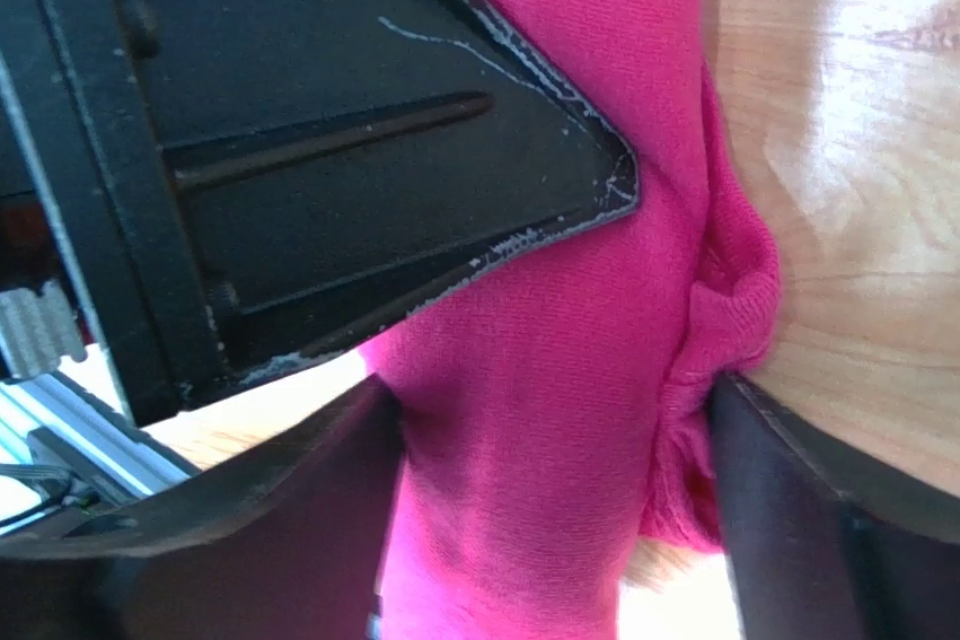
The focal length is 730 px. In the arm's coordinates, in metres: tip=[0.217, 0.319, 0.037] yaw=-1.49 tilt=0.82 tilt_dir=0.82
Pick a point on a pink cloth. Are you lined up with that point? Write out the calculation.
Pink cloth: pixel (552, 369)
Where the gripper would land if lowered vertically: (552, 387)
Error right in the picture: about 0.010 m
Error up in the picture: about 0.011 m
Picture right, in the arm's axes = (cos(yaw), sin(yaw)) = (cos(-1.49), sin(-1.49)) = (0.081, -0.997)
Picture up, in the arm's axes = (-sin(yaw), cos(yaw)) = (0.997, 0.081)
Move = error right * picture right + error up * picture up = 0.010 * (0.081, -0.997) + 0.011 * (0.997, 0.081) = (0.012, -0.009) m
Goal = tip + move = (0.217, 0.319) + (0.012, -0.009) = (0.229, 0.310) m
Length of the move = sqrt(0.012^2 + (-0.009)^2) = 0.015 m
Lined up (within 0.02 m)? 0.015 < 0.02, so yes
